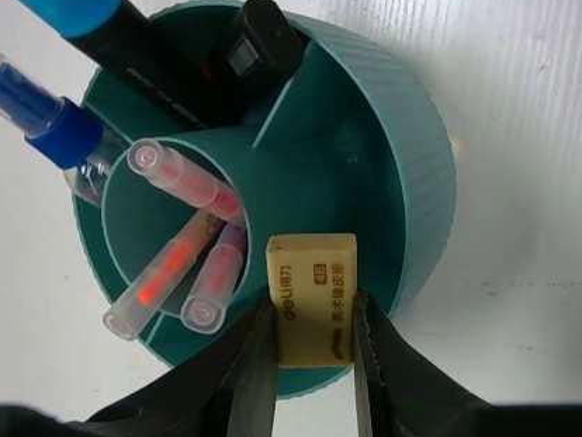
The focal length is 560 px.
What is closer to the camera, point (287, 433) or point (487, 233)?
point (487, 233)

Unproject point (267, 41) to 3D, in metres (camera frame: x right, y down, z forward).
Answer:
(-0.006, -0.051, 0.164)

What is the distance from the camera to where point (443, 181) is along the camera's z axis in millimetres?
205

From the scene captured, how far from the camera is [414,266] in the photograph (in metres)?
0.183

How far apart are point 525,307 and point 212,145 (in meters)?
0.167

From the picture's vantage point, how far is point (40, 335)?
431 millimetres

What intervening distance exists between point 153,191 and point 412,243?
0.322 ft

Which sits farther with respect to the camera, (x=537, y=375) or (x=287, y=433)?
(x=287, y=433)

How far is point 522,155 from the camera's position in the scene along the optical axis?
0.240 m

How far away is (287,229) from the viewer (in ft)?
0.628

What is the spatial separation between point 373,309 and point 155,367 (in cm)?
28.7

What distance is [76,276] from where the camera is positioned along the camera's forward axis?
1.301 feet

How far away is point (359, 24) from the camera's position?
264 millimetres

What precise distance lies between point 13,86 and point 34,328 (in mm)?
283

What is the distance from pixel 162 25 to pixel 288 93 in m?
0.056

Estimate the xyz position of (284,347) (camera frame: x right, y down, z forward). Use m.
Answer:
(-0.001, 0.033, 0.142)

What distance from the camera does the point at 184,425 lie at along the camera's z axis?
6.5 centimetres

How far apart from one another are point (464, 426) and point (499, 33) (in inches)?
9.17

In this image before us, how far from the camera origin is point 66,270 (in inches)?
15.76

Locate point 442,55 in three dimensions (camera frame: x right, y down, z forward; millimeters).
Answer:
(68, -74, 248)

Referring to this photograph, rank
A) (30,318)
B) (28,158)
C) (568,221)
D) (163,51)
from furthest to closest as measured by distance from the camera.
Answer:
(30,318) → (28,158) → (568,221) → (163,51)

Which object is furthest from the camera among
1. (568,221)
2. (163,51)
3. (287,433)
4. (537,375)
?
(287,433)

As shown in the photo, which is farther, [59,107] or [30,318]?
[30,318]
